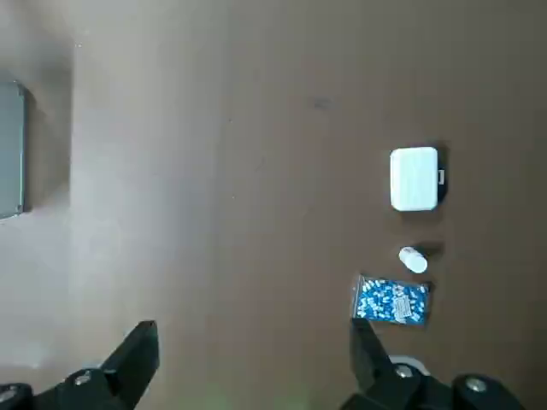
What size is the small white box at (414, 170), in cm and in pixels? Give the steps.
True size ≈ 10.6 cm
Edge pixels: (414, 148), (414, 210)
Size in pixels = 210 − 148 = 62 px
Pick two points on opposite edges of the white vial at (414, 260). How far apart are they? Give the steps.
True size ≈ 5.9 cm
Edge pixels: (402, 248), (425, 271)
Size in pixels = √((425 − 402)² + (271 − 248)²) = 33 px
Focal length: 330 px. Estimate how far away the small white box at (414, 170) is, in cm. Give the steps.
Depth = focal length × true size ÷ size in pixels = 330 × 10.6 ÷ 62 = 56.4 cm
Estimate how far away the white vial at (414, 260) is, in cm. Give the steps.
Depth = focal length × true size ÷ size in pixels = 330 × 5.9 ÷ 33 = 59.0 cm
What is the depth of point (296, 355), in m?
0.659
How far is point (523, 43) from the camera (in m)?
0.551
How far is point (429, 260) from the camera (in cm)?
61.5
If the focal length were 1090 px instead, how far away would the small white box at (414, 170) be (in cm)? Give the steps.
Depth = focal length × true size ÷ size in pixels = 1090 × 10.6 ÷ 62 = 186.4 cm
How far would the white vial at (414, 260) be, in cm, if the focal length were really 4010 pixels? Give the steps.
Depth = focal length × true size ÷ size in pixels = 4010 × 5.9 ÷ 33 = 716.9 cm
